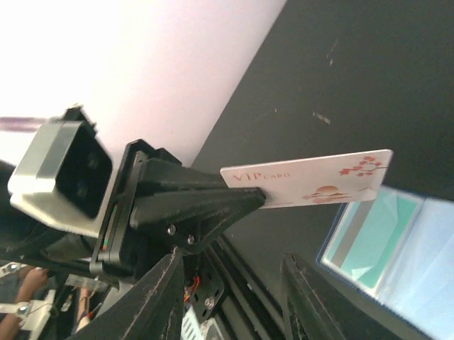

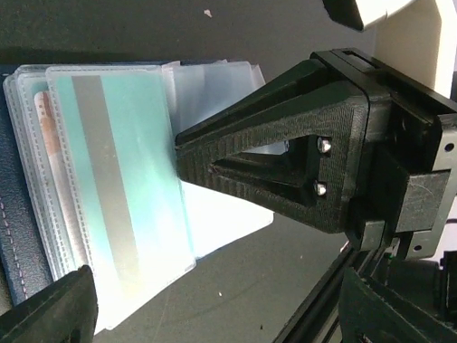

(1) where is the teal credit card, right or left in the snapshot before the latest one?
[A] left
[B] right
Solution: B
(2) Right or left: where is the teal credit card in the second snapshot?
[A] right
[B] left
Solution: B
